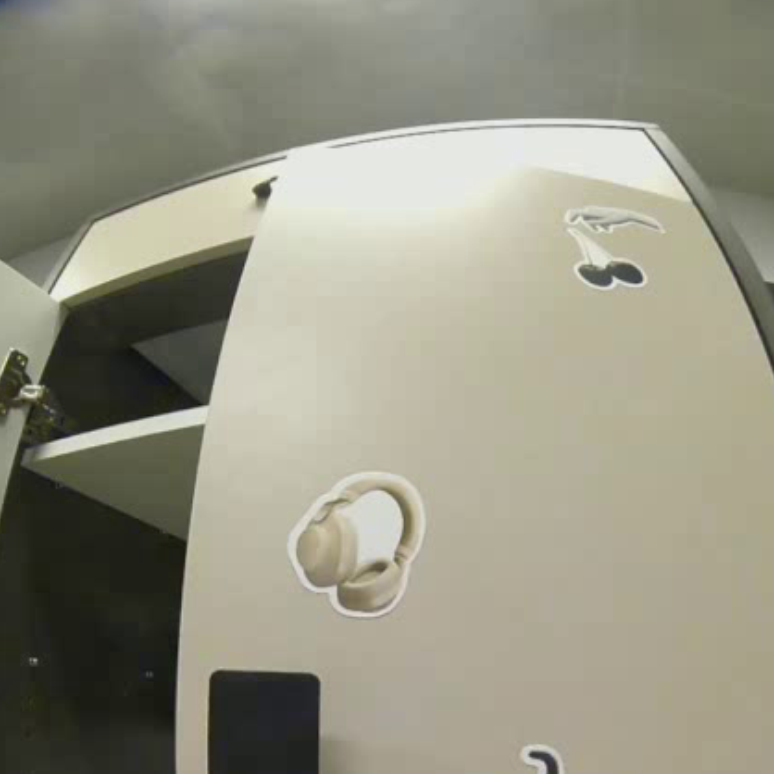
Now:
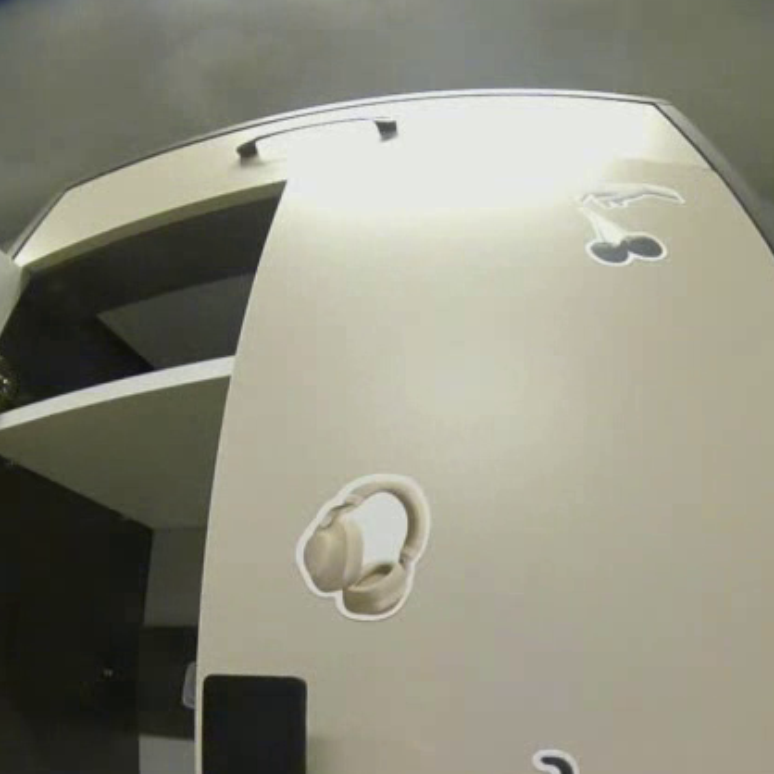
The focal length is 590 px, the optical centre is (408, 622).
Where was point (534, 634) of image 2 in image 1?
[519, 639]
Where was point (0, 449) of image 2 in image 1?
[51, 473]
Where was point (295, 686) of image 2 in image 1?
[307, 681]
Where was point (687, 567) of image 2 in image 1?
[650, 582]
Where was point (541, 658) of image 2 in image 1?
[525, 659]
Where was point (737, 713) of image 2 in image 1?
[694, 706]
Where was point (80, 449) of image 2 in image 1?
[127, 475]
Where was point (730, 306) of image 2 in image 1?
[701, 342]
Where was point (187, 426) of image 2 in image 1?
hidden
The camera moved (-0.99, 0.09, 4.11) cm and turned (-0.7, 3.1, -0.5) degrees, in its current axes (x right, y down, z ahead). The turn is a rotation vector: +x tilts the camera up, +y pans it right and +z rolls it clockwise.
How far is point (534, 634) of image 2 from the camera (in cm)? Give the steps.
In image 1: (519, 639)
Lens distortion: small
Corrected for the turn = (519, 639) rotated by (0.7, -3.1, 0.5) degrees = (486, 632)
Disparity in x = 486 - 534 = -48 px
Pixels from centre = 486 - 408 = 78 px
Depth = (focal length * move right - pixels from centre * move ahead) / disparity = (590 * (-0.99) - 78 * 4.11) / (-48) = (-584.1 - 320.58) / (-48) = -904.68 / (-48) = 18.8 cm
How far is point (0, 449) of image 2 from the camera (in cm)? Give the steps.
In image 1: (51, 473)
Lens distortion: too large to triangulate
Depth by eye: about 32.5 cm
